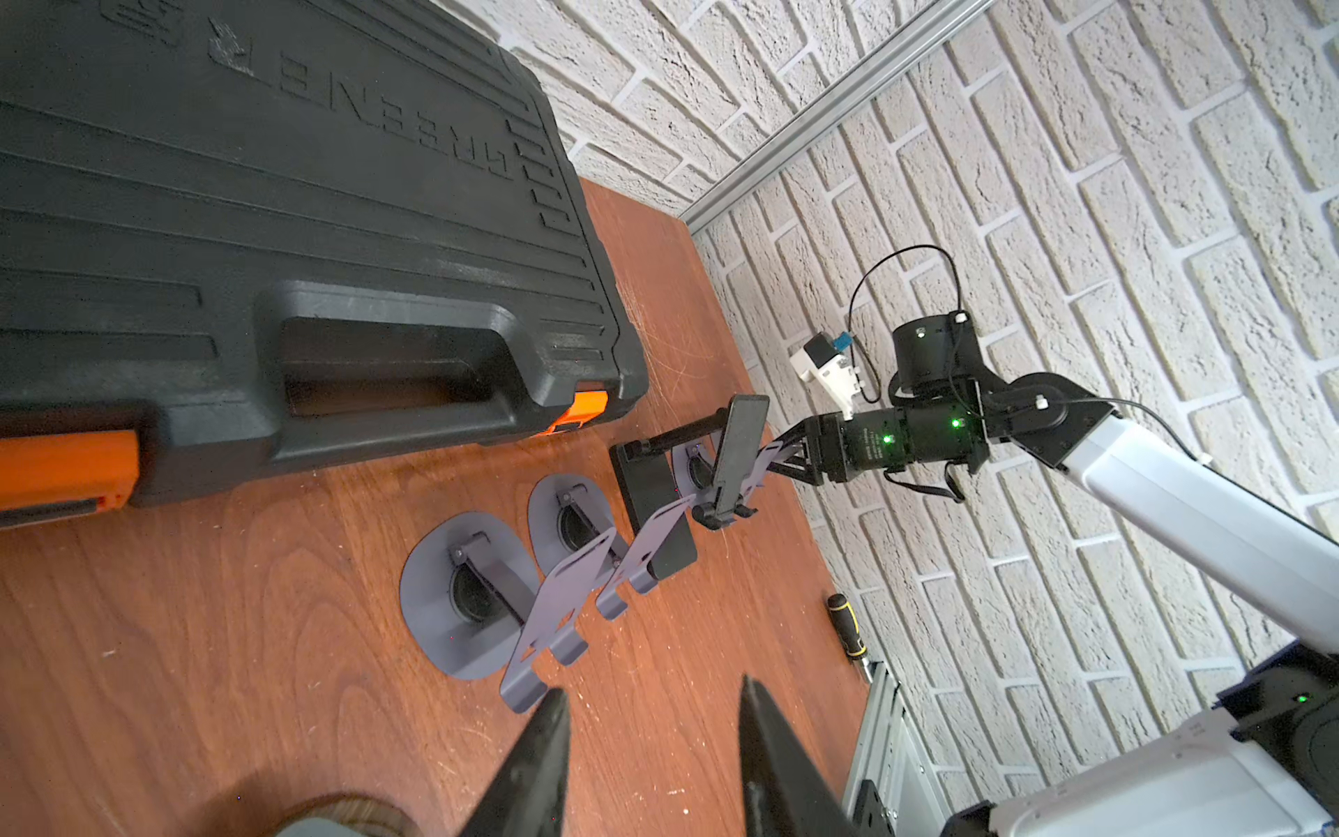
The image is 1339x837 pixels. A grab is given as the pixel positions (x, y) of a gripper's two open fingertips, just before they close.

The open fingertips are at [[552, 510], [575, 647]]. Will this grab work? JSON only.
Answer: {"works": true}

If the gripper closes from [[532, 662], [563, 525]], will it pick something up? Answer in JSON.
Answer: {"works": false, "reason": "slips"}

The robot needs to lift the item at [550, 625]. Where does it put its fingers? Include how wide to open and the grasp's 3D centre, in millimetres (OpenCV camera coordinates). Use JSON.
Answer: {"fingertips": [[506, 535], [589, 636]], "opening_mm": 66, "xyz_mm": [-55, 73, 236]}

